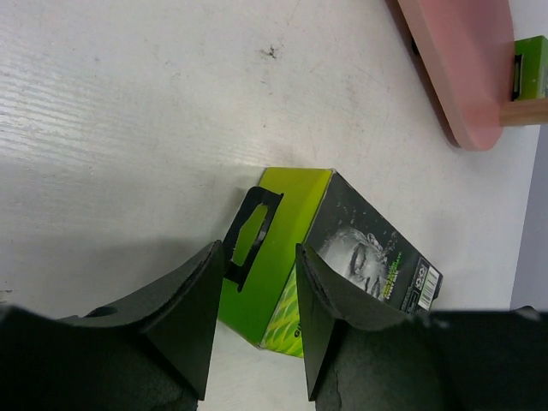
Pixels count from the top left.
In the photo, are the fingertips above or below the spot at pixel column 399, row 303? above
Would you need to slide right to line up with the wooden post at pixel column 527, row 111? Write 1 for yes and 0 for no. 1
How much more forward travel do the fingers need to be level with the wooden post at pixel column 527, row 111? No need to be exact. 26 cm
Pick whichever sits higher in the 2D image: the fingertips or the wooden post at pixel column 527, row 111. the wooden post at pixel column 527, row 111
